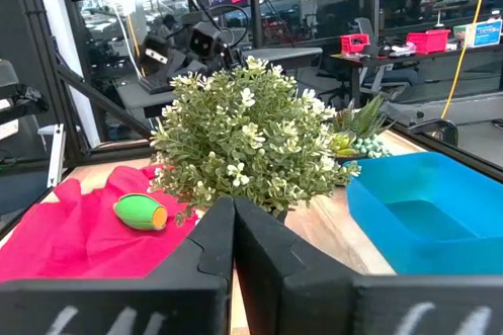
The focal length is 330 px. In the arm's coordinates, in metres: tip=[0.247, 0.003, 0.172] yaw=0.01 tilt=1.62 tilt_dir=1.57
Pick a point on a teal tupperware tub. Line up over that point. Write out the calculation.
Teal tupperware tub: pixel (437, 215)
Spot straight below the gripper: below the picture
Offset right in the picture ≈ 0.253 m
Offset up in the picture ≈ 0.255 m
Picture right, in the arm's axes = (cos(yaw), sin(yaw)) = (cos(0.01), sin(0.01)) = (1.000, 0.010)
Picture up, in the arm's axes = (-sin(yaw), cos(yaw)) = (-0.010, 1.000)
Move = offset right × picture right + offset up × picture up = 0.253 × (1.000, 0.010) + 0.255 × (-0.010, 1.000) = (0.250, 0.258) m
Goal = tip + move = (0.247, 0.003) + (0.250, 0.258) = (0.497, 0.261) m
Distance to move = √(0.250² + 0.258²) = 0.359 m
Already lined up (within 0.02 m)? 0.359 ≥ 0.02, so no
